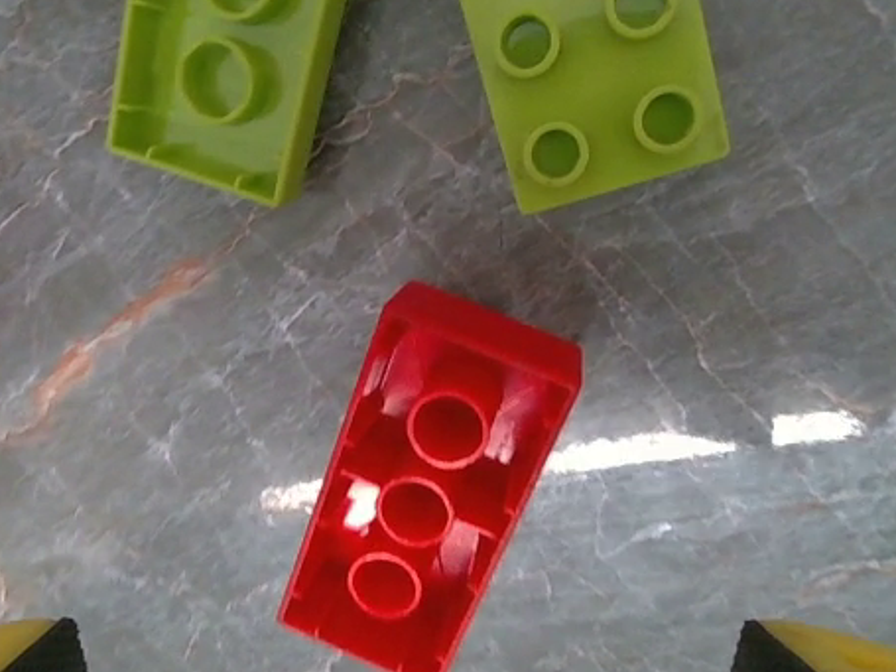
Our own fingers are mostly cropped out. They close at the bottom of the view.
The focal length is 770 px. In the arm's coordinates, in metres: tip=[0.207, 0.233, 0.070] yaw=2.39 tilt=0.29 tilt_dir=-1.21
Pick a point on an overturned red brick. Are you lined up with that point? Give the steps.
Overturned red brick: pixel (434, 479)
Going straight down, the gripper lands at: (462, 516)
Offset right in the image ≈ -0.005 m
Offset up in the image ≈ 0.007 m
Image right, in the arm's axes = (cos(yaw), sin(yaw)) = (cos(2.39), sin(2.39)) = (-0.731, 0.683)
Image up, in the arm's axes = (-sin(yaw), cos(yaw)) = (-0.683, -0.731)
Move = offset right * image right + offset up * image up = -0.005 * (-0.731, 0.683) + 0.007 * (-0.683, -0.731) = (-0.001, -0.009) m
New position = tip + move = (0.207, 0.233) + (-0.001, -0.009) = (0.206, 0.224) m
Distance to move = sqrt((-0.001)^2 + (-0.009)^2) = 0.009 m
Lined up (within 0.02 m)? 0.009 < 0.02, so yes
